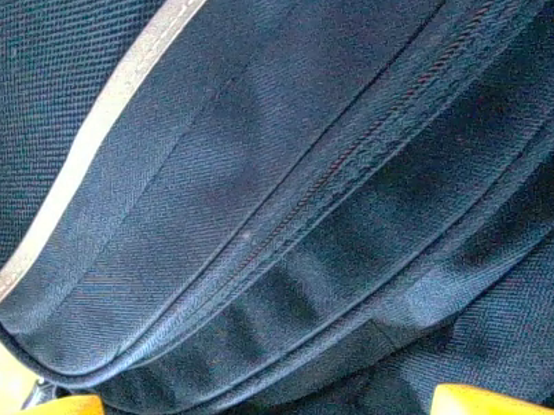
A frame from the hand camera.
camera to the spot at pixel <523, 388> distance pls
Answer:
5 inches
Depth to the spot at pixel <205, 155>, please.
Answer:
6 inches
From this vantage point, how far off is the spot at pixel <252, 264>?
Answer:
6 inches
Distance from camera to the spot at pixel <300, 296>: does it exceed 3 inches? (Y/N)
Answer:
Y
Please report the distance between the lens and the spot at pixel <523, 246>.
Answer:
5 inches
How far does the spot at pixel <205, 155> sit from the spot at pixel <523, 246>?
Answer:
3 inches
Compute the depth of the spot at pixel <268, 48> in camera coordinates.
Answer:
5 inches
how far away is the spot at pixel <162, 25> from the camera in this shot
Answer:
6 inches
